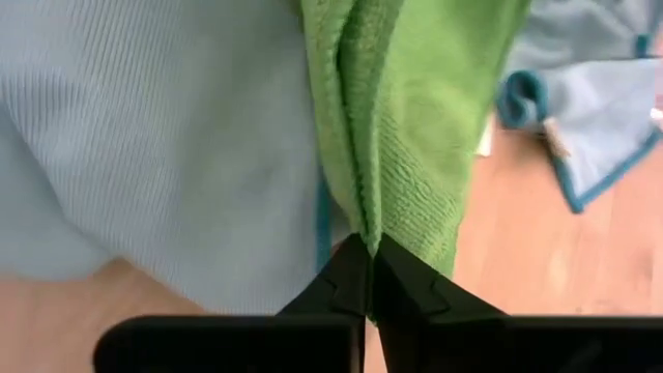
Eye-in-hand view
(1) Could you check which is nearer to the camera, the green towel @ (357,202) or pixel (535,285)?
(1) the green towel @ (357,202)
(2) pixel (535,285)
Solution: (1) the green towel @ (357,202)
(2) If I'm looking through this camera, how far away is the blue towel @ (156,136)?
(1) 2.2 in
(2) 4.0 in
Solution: (2) 4.0 in
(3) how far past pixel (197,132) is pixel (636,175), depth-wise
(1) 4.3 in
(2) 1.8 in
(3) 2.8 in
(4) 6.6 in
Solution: (4) 6.6 in
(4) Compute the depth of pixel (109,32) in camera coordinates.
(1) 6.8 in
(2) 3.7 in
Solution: (2) 3.7 in
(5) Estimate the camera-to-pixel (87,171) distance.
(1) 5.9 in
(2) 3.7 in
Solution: (2) 3.7 in
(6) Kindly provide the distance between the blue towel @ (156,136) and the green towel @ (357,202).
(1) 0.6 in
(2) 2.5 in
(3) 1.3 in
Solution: (2) 2.5 in
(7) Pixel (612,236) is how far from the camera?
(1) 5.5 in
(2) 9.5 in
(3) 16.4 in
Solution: (2) 9.5 in
